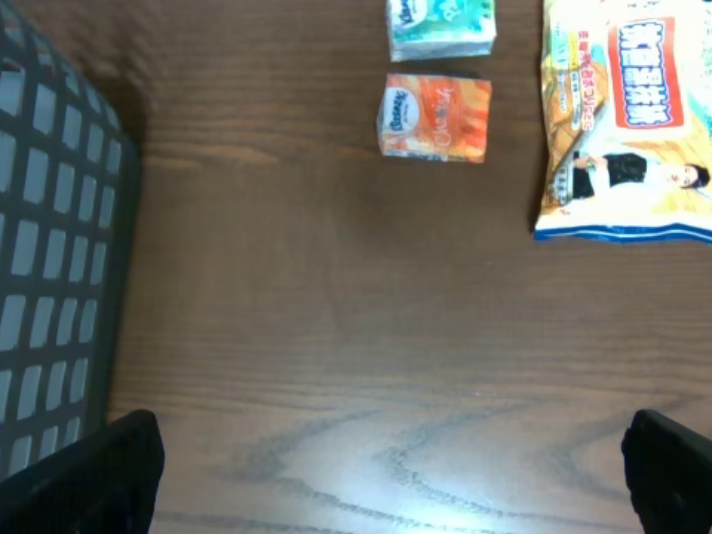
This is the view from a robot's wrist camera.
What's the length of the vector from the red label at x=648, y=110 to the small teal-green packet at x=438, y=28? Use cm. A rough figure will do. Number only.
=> 15
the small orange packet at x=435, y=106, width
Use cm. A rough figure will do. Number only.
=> 7
